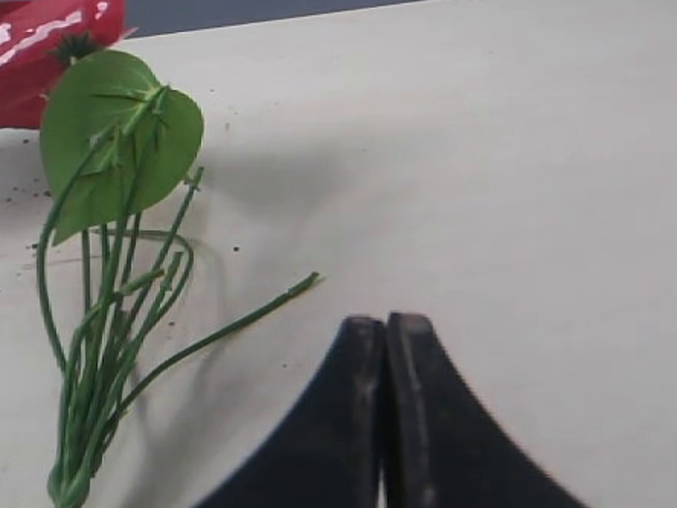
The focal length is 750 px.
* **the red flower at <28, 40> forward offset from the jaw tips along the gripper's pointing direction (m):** 0.316
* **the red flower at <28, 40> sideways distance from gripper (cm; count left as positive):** 19.5
